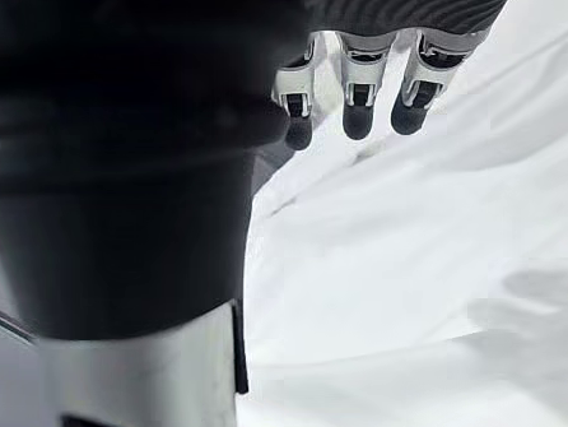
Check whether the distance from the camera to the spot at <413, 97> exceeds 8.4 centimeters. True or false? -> True.
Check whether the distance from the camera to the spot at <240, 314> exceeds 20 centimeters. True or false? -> False.
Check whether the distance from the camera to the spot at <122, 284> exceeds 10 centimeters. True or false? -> False.
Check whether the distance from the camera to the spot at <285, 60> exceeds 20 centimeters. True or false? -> False.
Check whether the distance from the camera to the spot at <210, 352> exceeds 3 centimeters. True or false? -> True.
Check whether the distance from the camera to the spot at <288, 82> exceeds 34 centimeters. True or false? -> False.
